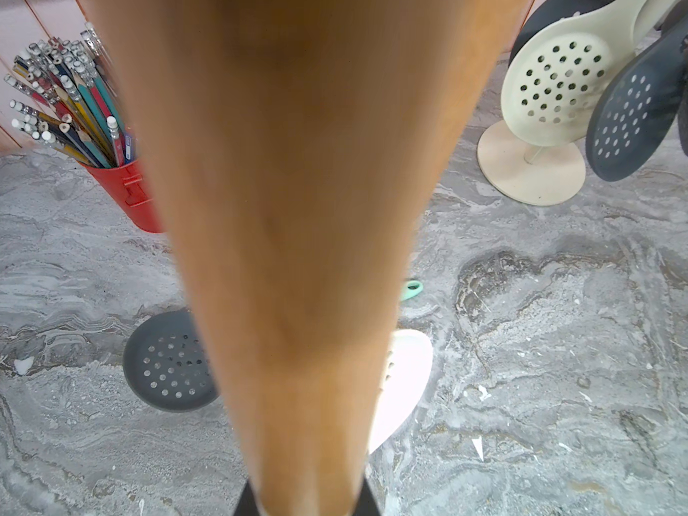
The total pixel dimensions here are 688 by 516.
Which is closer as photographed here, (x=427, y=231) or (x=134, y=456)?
(x=134, y=456)

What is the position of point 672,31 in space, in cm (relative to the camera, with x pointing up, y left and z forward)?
(16.8, -25.8, 30.0)

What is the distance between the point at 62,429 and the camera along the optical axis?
11.99 inches

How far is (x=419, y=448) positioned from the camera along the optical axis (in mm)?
328

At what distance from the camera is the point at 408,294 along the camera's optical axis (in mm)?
381

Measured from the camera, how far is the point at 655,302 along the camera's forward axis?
16.14 inches

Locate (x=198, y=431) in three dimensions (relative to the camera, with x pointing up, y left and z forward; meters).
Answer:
(-0.161, 0.144, 0.316)

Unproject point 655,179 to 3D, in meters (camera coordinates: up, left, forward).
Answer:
(0.095, -0.399, 0.481)

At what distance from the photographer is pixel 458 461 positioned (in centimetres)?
32.7

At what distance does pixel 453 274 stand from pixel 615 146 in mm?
180

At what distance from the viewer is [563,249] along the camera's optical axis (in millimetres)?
428

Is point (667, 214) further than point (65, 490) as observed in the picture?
Yes

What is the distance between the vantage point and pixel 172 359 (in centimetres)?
32.3

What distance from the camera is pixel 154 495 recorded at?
0.291 m

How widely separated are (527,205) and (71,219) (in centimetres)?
57.7

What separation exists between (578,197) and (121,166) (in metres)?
0.529

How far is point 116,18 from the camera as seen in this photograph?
3.3 centimetres

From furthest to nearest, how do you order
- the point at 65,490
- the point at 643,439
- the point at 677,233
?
the point at 677,233, the point at 643,439, the point at 65,490

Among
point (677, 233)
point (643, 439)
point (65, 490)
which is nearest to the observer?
point (65, 490)

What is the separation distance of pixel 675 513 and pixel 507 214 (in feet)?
0.999

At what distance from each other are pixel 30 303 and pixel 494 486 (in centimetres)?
52.0

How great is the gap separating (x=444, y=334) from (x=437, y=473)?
0.125 metres

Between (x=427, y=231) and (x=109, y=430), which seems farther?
(x=427, y=231)
